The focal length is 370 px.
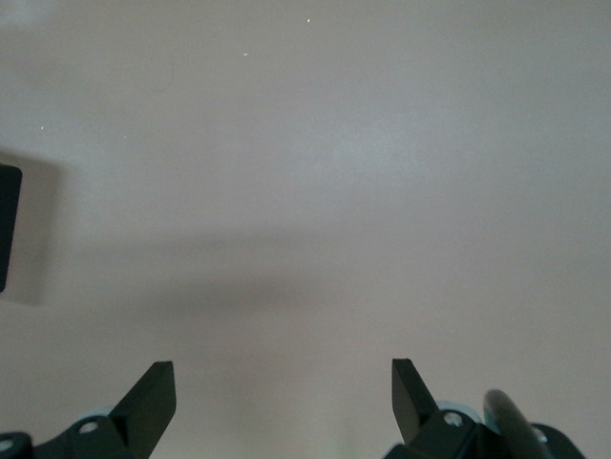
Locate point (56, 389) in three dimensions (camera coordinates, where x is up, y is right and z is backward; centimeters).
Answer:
(-28.9, -45.8, -66.7)

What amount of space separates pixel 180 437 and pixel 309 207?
488mm

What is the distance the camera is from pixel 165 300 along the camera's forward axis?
2.116 feet

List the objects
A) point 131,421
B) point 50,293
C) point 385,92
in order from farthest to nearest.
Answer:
point 50,293, point 385,92, point 131,421

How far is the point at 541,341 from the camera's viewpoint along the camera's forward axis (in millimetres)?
647

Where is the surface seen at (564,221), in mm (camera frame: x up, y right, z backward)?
(16, 435, -620)

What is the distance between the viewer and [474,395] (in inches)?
26.05

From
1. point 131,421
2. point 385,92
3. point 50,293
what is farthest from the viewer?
point 50,293

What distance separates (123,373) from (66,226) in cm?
28.0

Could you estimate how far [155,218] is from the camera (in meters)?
0.63

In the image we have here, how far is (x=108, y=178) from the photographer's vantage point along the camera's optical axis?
619mm

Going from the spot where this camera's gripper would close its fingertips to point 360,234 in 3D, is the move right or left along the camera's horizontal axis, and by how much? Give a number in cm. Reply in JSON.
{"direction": "right", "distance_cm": 10.0}

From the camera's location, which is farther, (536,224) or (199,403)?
(199,403)

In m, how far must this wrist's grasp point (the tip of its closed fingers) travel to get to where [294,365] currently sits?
0.53

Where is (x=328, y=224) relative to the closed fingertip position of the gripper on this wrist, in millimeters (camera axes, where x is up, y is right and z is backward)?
(71, 46, -462)

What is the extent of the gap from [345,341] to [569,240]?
0.42 m

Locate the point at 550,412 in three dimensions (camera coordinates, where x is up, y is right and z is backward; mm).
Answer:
(-329, 440, -664)

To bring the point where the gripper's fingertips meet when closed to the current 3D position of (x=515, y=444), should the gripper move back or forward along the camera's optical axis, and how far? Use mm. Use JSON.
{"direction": "back", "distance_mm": 68}

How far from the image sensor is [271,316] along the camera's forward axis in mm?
647

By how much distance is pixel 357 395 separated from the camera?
0.66 metres

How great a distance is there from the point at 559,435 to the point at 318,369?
0.60 m

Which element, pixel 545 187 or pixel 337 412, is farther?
pixel 337 412

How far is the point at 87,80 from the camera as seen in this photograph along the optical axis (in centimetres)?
60.0

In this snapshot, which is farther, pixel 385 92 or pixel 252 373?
pixel 252 373

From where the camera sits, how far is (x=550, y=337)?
2.120 feet

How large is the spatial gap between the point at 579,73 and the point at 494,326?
439mm

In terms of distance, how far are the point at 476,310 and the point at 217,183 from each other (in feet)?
1.63
